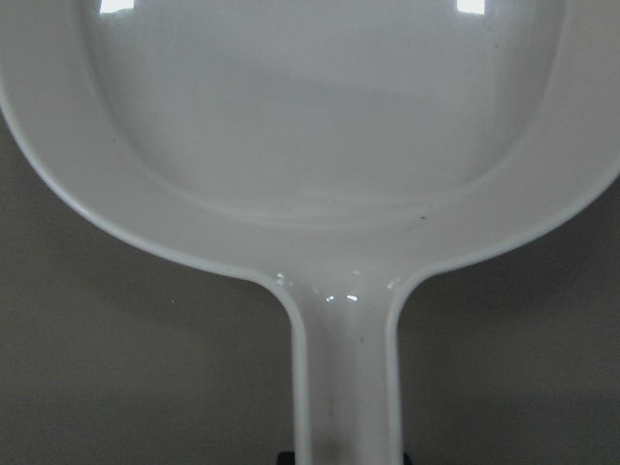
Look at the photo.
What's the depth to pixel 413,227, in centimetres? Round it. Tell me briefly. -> In this image, the depth of pixel 413,227 is roughly 17 cm.
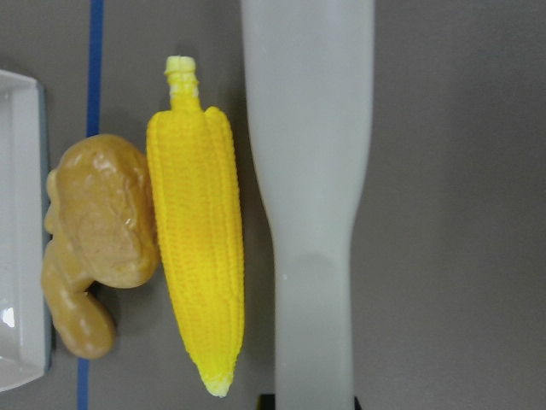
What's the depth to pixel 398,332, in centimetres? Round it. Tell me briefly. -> In this image, the depth of pixel 398,332 is roughly 25 cm.
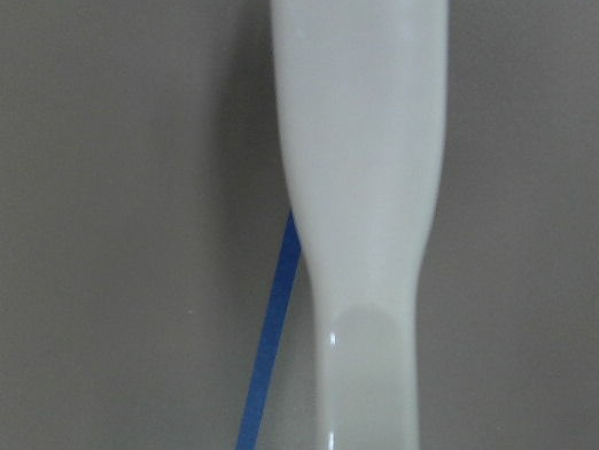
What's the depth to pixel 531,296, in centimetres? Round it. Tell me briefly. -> In this image, the depth of pixel 531,296 is roughly 26 cm.
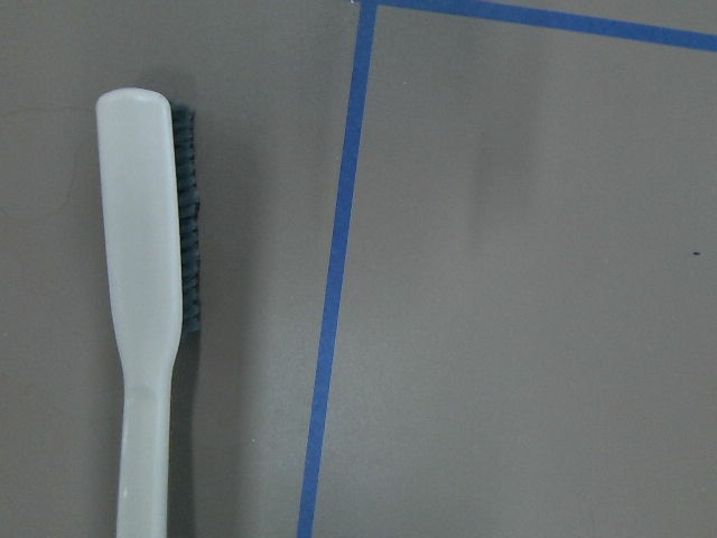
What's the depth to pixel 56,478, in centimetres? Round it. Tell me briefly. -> In this image, the depth of pixel 56,478 is roughly 34 cm.
